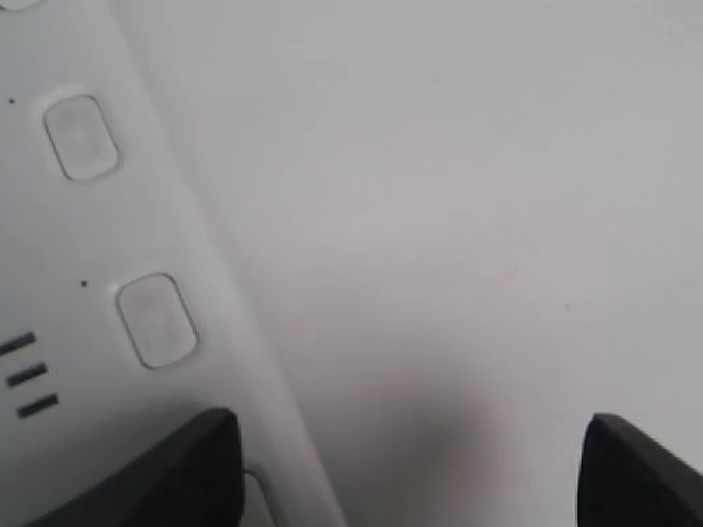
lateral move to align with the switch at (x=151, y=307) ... 4.9 cm left.
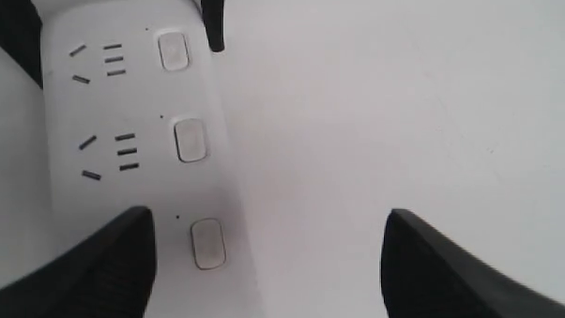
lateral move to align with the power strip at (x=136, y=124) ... 5.2 cm left.
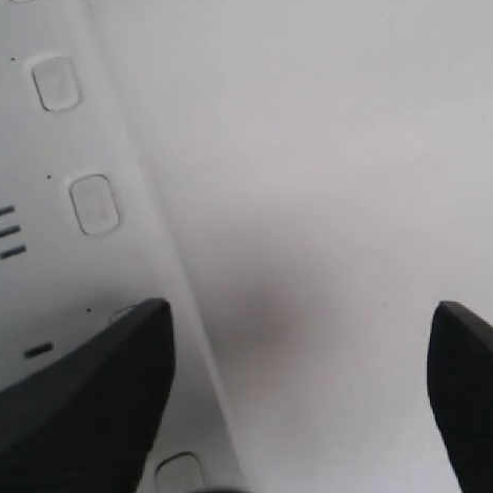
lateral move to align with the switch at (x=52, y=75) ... 7.7 cm left.
